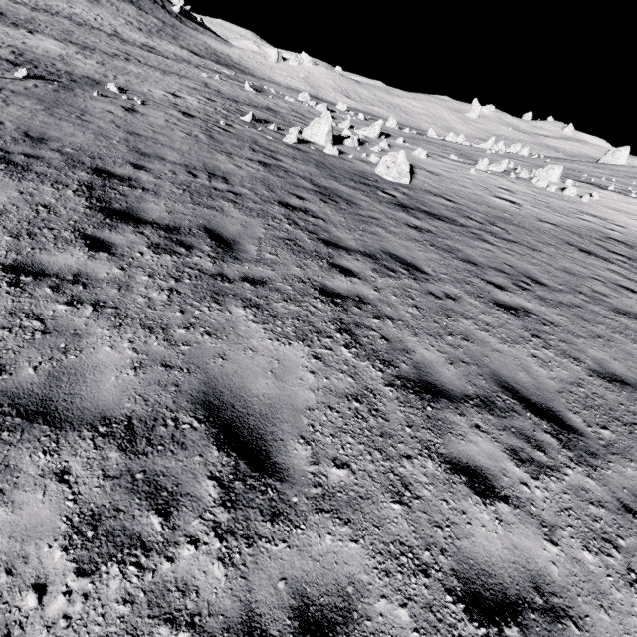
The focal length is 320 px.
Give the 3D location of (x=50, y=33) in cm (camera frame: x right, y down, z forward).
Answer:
(-2007, -2133, 2383)

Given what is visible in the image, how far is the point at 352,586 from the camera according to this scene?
2.28 m

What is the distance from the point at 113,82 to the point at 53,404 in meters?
20.3

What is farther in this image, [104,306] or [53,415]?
[104,306]

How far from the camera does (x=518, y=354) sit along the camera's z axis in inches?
216

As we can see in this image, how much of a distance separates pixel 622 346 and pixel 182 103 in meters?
20.8

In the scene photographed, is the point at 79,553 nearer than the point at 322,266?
Yes

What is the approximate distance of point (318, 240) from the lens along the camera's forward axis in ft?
23.4

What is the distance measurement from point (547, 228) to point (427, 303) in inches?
487

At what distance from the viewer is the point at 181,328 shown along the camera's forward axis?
384 cm

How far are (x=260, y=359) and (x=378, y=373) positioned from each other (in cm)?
154

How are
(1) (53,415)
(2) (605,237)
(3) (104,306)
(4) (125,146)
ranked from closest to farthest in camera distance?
(1) (53,415) < (3) (104,306) < (4) (125,146) < (2) (605,237)

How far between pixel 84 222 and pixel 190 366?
3.60 metres

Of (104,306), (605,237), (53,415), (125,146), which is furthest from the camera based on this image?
(605,237)

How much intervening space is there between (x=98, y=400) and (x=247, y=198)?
6.41 metres

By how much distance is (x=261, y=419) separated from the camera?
315cm

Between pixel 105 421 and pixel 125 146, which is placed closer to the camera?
pixel 105 421

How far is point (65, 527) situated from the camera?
211 cm

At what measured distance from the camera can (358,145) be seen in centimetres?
2114

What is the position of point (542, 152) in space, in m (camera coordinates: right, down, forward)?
(50.91, -37.59, 72.25)

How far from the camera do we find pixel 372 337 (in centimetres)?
474

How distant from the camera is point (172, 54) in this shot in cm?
3894

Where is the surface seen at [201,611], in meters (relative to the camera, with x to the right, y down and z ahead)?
(-0.72, 1.81, 1.97)
